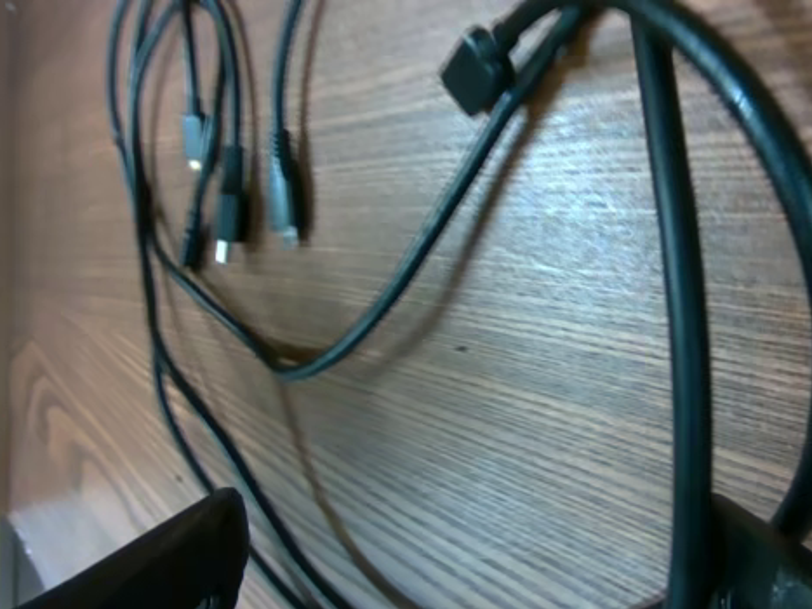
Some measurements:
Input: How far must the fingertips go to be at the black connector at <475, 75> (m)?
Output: Roughly 0.108 meters.
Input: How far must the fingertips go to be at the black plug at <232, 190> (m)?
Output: Roughly 0.208 meters.
